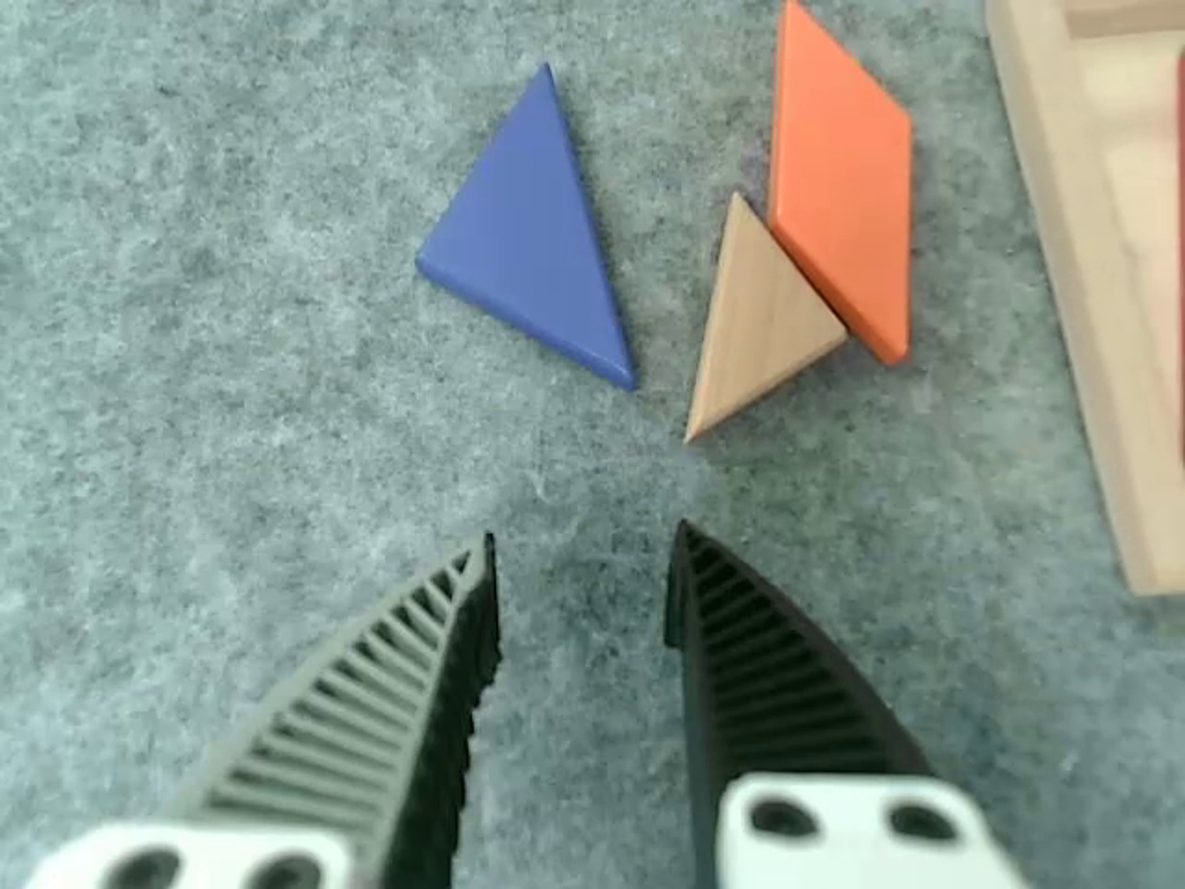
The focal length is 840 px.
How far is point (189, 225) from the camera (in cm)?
16.2
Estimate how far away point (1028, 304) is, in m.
0.160
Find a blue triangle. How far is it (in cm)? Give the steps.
Location: (528, 230)
Edge pixels: (421, 273), (595, 224)
Size in the image = √((595 − 421)² + (273 − 224)²) = 181 px
True size ≈ 3.3 cm
Distance = focal length × true size ÷ size in the image = 840 × 3.3 ÷ 181 = 15.3 cm
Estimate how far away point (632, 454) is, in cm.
15.4
